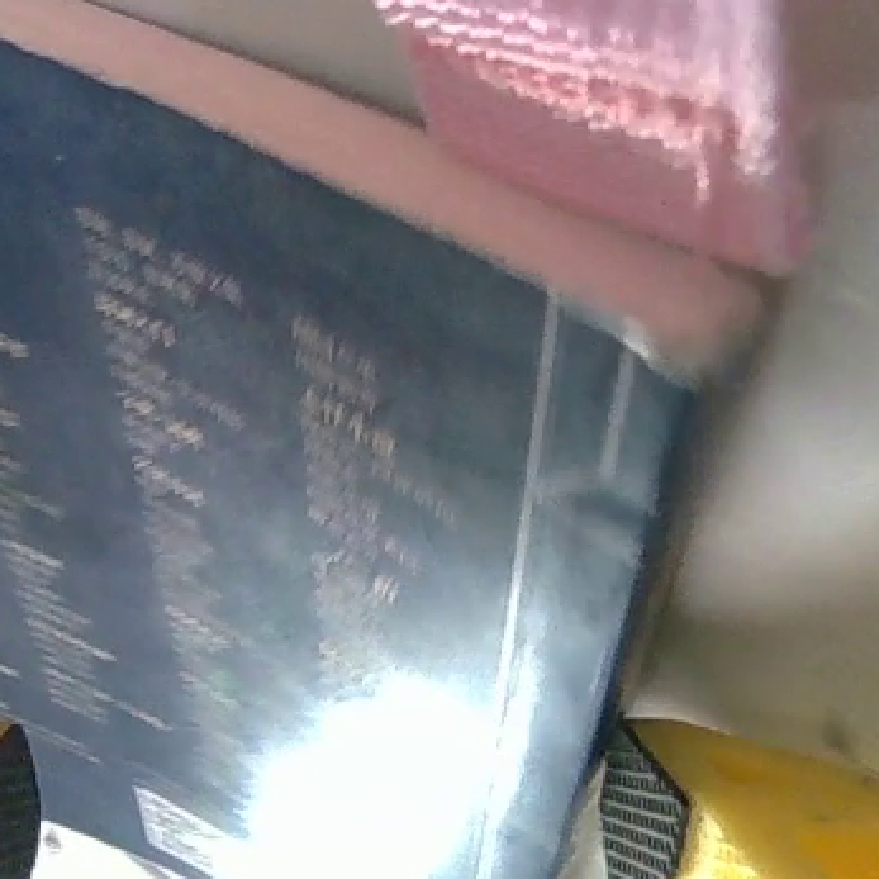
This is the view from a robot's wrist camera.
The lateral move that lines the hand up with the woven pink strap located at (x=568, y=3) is 1.6 centimetres to the right.
